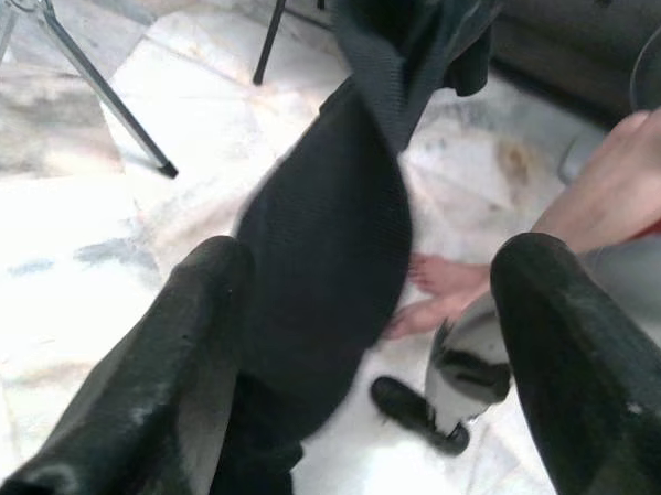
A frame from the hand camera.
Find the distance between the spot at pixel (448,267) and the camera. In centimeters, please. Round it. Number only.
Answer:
86
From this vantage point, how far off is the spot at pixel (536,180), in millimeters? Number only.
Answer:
1140
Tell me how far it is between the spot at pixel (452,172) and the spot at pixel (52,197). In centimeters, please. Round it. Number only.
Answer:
87
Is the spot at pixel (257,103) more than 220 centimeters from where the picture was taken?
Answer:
no
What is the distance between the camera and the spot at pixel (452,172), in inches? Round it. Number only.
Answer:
43
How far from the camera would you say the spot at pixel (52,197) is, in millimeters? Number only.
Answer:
833
